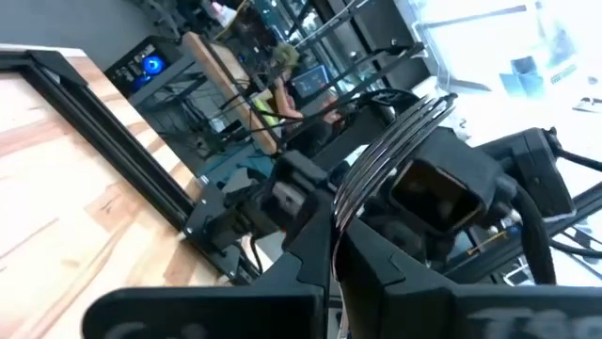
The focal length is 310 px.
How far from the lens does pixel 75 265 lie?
0.316 meters

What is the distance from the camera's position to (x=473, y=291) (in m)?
0.035

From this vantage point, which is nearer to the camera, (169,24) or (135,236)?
(135,236)

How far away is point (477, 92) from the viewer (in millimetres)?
3781

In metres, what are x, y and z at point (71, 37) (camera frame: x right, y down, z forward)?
(-1.658, -0.965, 2.145)

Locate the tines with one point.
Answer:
(400, 133)

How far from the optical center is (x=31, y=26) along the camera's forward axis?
6.006 ft

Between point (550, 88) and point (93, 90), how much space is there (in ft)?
11.014

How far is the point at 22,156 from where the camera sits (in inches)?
13.23

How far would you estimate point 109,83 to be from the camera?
0.592m

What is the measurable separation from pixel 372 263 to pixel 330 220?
0.097 ft

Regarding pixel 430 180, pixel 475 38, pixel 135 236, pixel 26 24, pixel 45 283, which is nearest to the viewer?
pixel 430 180

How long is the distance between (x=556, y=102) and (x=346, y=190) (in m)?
3.517

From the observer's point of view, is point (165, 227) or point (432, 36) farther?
point (432, 36)

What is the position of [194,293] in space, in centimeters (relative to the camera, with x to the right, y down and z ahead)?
(-1.3, 1.4, 3.5)

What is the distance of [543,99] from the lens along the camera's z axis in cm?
278.3

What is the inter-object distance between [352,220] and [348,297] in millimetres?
22

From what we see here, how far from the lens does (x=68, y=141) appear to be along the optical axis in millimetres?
409
